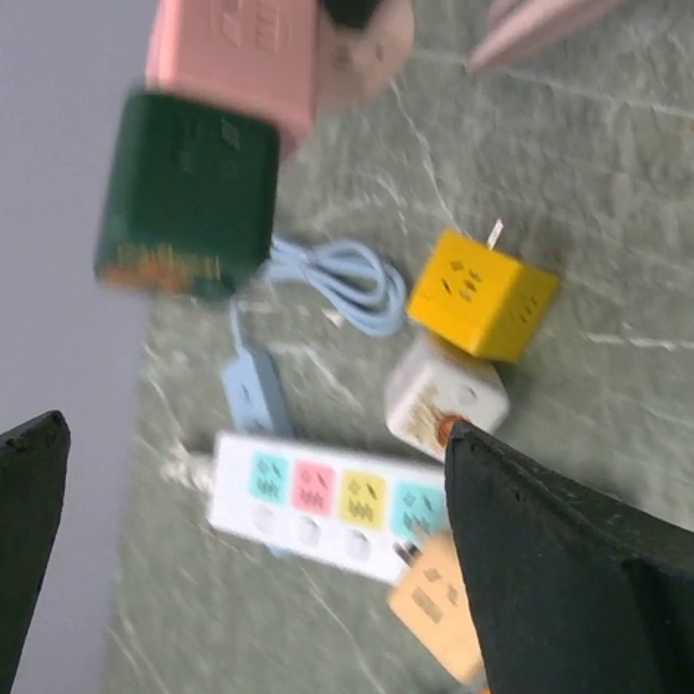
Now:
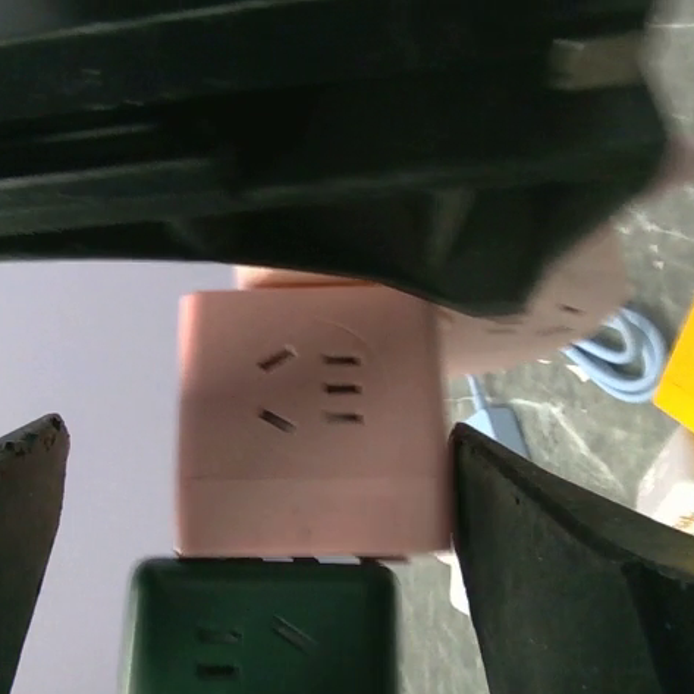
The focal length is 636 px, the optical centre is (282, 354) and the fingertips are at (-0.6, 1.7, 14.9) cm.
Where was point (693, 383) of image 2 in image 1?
[436, 293]
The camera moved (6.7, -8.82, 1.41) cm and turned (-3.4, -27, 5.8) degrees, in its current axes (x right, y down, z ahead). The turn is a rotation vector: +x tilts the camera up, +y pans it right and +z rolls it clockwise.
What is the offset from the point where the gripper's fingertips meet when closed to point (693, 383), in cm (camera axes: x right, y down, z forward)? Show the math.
Match in image 1: (436, 293)
Lens distortion: small
Corrected for the turn = (436, 293) rotated by (3.4, 27, -5.8) degrees = (818, 193)
Parallax in y = 193 - 383 = -190 px
Pixels from centre = 193 - 354 = -161 px
Depth = (focal length * move down - pixels from centre * move ahead) / parallax = (636 * (-8.82) - (-161) * 1.41) / (-190) = (-5609.52 - (-227.01)) / (-190) = -5382.51 / (-190) = 28.3 cm
Right of the camera: about 18.5 cm
Down from the camera: about 1.3 cm
From the fingertips = (right, down, depth) - fingertips = (18.5, 1.3, 28.3) - (-0.6, 1.7, 14.9) = (19.1, -0.4, 13.4) cm
Between the fingers? no
